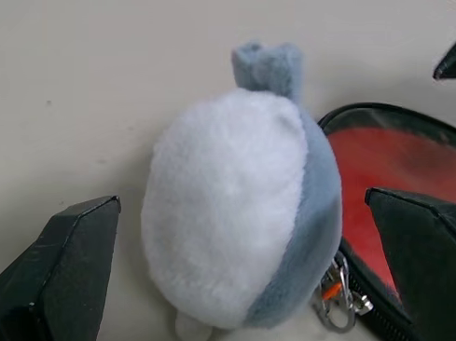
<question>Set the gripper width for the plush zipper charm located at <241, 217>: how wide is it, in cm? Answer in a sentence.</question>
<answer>The real width of the plush zipper charm located at <241, 217> is roughly 6 centimeters.</answer>
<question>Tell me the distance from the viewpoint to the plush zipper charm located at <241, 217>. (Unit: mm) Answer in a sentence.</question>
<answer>The range from the camera to the plush zipper charm located at <241, 217> is 98 millimeters.</answer>
